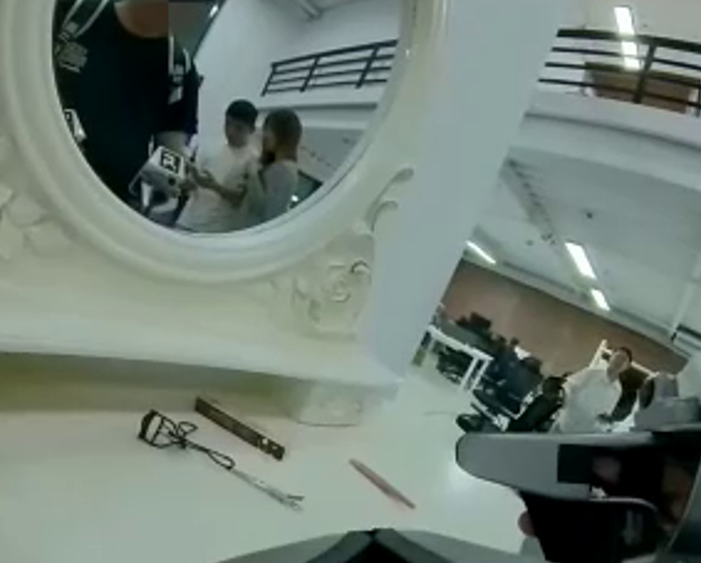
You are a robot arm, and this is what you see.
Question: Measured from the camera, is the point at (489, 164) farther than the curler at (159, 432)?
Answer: yes

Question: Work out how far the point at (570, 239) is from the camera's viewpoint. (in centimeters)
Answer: 411.4 cm

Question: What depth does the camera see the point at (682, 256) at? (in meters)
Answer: 3.085 m

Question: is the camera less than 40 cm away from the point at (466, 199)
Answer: no

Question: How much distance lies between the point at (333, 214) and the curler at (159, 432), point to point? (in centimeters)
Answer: 37.5 cm

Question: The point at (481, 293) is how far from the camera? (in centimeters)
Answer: 489.4 cm

